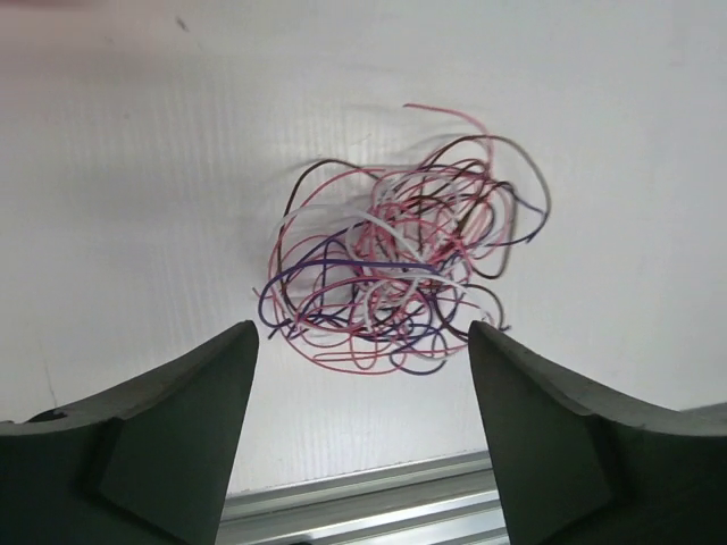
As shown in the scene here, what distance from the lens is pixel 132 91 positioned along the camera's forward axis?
21.4 cm

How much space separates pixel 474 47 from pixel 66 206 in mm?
232

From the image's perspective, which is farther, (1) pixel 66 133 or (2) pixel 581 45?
(2) pixel 581 45

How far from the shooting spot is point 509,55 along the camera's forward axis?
246 mm

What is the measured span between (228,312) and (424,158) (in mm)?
145

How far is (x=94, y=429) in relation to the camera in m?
0.06

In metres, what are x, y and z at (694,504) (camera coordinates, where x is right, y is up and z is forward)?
(0.040, -0.025, 0.050)

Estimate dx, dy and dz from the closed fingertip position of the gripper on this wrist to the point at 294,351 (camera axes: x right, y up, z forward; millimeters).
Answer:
(-33, -24, 124)

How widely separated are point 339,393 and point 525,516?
201 mm

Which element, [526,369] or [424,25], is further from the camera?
[424,25]

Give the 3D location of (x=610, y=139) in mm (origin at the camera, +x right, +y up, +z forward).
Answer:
(168, 94, 275)

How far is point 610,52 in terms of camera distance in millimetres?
259

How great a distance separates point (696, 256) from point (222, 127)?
13.48 inches

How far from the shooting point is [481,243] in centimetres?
27.8

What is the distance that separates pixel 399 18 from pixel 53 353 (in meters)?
0.26

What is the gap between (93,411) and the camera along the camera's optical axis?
0.248 feet

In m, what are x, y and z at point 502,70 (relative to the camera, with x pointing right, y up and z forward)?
(0.088, 0.123, 0.248)

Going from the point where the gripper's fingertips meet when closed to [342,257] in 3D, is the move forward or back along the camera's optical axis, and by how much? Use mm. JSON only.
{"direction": "forward", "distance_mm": 112}

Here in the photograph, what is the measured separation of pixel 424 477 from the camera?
0.33 m

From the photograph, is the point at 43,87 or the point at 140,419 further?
the point at 43,87

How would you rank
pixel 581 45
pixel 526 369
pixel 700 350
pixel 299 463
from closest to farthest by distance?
pixel 526 369
pixel 581 45
pixel 299 463
pixel 700 350

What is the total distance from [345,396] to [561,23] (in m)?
0.26

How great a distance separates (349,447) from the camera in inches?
12.01

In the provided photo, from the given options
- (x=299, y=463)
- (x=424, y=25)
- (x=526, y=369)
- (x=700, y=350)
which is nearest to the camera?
(x=526, y=369)

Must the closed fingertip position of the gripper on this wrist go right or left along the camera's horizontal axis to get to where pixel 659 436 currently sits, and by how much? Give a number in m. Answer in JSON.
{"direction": "right", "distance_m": 0.040}

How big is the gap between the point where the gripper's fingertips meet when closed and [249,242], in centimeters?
11.9

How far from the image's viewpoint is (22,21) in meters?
0.20
